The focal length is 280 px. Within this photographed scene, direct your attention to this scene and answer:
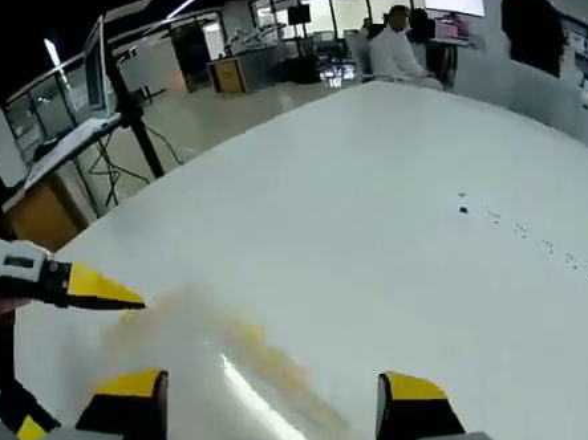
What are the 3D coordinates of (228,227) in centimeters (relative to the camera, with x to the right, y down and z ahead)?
(-8.1, 0.9, 34.1)

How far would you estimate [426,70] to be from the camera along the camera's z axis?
1.586 metres

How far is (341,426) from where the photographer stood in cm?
14.9

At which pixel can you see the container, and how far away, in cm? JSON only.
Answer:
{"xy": [240, 404], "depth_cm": 17.0}

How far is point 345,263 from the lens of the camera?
26.7 cm

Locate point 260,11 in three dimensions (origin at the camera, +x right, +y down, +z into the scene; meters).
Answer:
(-0.545, -4.215, 4.386)

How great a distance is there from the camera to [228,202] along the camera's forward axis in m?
0.388

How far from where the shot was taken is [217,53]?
4634mm

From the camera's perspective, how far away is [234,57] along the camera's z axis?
135.59 inches

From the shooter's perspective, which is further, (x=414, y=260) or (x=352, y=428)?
(x=414, y=260)

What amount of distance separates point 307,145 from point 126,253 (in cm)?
35.4

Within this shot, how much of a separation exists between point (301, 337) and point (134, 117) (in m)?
0.710

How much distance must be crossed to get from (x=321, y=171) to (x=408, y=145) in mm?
174

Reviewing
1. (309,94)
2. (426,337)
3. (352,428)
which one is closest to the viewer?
(352,428)

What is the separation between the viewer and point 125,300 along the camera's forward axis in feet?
0.426

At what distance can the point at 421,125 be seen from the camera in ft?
1.700

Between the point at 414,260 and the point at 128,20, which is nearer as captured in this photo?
the point at 414,260

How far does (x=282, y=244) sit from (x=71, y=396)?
11.41 inches
